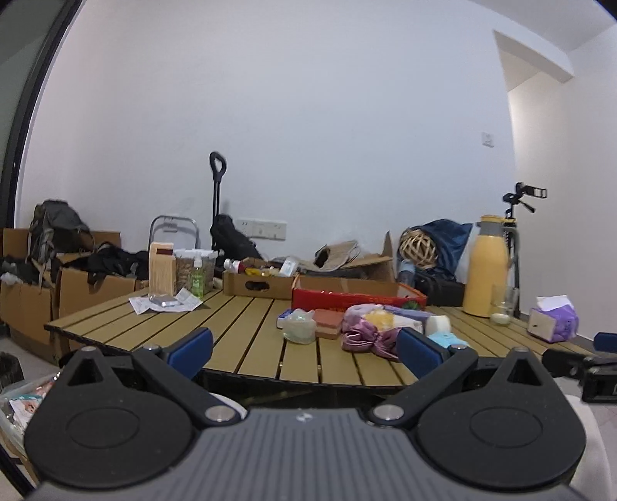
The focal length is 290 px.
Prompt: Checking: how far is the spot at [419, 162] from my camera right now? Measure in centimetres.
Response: 138.9 cm

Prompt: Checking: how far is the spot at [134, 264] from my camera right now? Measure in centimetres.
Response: 100.4 cm

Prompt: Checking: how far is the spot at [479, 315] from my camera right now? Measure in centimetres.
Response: 72.9 cm

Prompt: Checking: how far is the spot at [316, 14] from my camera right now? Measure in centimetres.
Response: 131.5 cm

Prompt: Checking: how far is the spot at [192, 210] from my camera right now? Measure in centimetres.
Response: 141.1 cm

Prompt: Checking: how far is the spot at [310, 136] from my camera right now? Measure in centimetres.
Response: 138.5 cm

